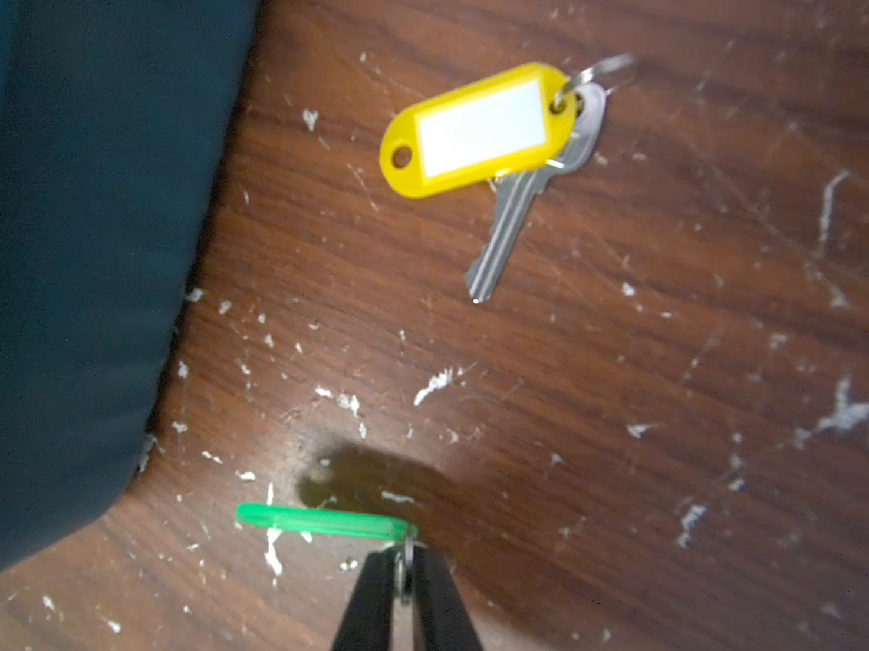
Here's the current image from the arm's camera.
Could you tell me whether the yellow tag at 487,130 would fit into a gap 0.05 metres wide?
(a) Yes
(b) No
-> a
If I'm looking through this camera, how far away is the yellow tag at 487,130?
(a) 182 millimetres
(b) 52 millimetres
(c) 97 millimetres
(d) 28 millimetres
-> c
